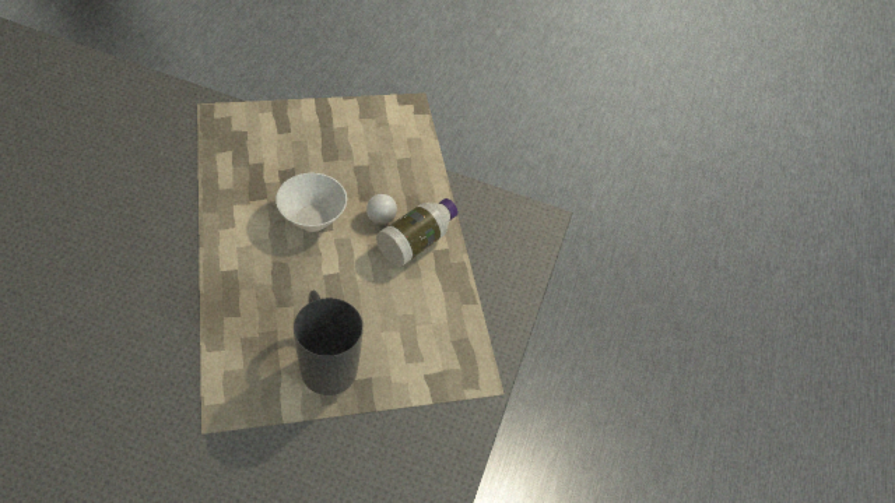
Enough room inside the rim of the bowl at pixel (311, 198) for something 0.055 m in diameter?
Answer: Yes.
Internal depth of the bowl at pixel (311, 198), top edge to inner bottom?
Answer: 0.040 m.
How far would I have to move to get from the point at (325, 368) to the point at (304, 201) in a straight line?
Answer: 0.309 m.
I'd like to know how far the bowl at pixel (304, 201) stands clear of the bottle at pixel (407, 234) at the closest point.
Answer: 0.055 m.
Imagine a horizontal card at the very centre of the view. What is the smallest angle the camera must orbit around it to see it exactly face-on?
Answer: 38 deg.
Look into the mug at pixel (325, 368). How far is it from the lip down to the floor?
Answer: 0.097 m.
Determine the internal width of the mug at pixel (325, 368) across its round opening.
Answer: 0.075 m.
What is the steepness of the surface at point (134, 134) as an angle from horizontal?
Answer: 0 deg.
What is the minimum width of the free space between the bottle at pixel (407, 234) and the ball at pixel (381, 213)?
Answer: 0.014 m.
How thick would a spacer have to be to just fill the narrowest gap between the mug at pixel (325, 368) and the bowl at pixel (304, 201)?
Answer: 0.121 m.
